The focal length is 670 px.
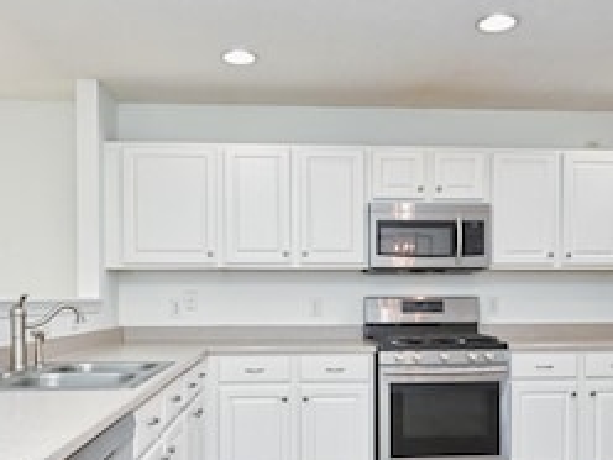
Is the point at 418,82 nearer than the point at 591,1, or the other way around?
the point at 591,1

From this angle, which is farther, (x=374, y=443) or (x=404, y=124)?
(x=404, y=124)

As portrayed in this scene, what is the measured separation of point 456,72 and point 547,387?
1.86 meters

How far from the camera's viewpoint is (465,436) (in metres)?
3.65

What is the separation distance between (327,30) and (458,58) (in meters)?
0.76

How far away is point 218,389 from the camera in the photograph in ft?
12.0

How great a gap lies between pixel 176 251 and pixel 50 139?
1315 millimetres

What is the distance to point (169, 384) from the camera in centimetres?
255

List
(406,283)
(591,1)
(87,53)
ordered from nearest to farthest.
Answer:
(591,1) → (87,53) → (406,283)

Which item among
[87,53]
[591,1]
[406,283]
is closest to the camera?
[591,1]

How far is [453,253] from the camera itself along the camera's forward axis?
13.0 ft

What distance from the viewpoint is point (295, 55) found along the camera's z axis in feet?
11.5

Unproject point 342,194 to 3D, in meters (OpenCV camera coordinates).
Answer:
(0.22, -0.20, 4.04)

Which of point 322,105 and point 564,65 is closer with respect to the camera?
point 564,65

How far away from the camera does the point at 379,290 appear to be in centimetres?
433

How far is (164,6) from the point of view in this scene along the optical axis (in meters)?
2.96

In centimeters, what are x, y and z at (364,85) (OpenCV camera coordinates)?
(35, -82, 399)

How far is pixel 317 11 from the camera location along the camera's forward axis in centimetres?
298

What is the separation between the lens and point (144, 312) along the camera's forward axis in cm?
428

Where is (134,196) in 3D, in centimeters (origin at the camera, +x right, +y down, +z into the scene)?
(-100, -18, 402)

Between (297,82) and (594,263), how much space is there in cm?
210

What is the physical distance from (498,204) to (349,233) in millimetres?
933

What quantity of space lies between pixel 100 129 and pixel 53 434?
2.85 m
